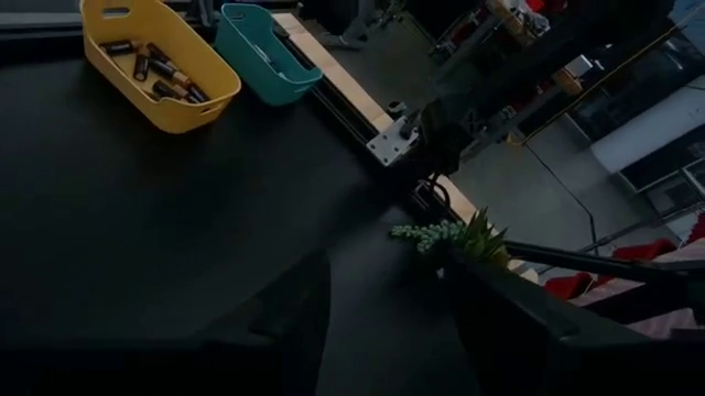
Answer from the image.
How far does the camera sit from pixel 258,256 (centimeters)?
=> 37.5 cm
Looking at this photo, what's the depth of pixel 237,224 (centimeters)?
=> 38.2 cm
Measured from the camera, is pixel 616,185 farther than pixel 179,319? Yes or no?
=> yes
